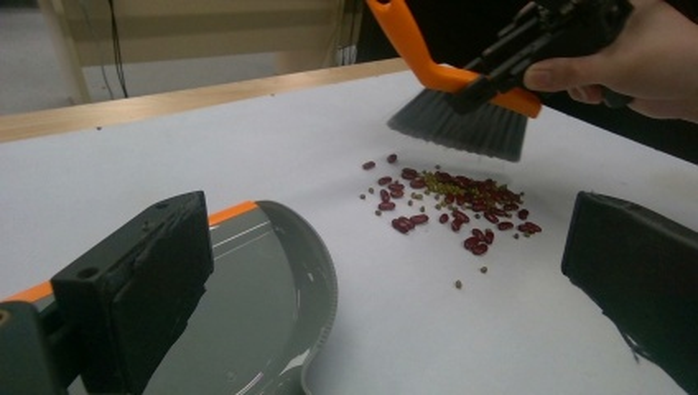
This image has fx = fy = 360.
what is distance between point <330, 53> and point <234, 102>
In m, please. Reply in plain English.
The straight-line distance between point <330, 53> and point <234, 102> is 1.513 m.
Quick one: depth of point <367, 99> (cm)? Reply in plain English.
Point <367, 99> sits 50.4 cm from the camera.
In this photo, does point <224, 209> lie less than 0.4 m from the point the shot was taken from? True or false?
True
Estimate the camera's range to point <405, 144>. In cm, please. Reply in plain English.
Point <405, 144> appears at a camera distance of 41.1 cm.
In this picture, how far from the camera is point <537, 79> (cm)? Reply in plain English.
From the lens, point <537, 79> is about 26.6 cm away.
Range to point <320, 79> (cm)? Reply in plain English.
Point <320, 79> has a depth from the camera of 57.7 cm.
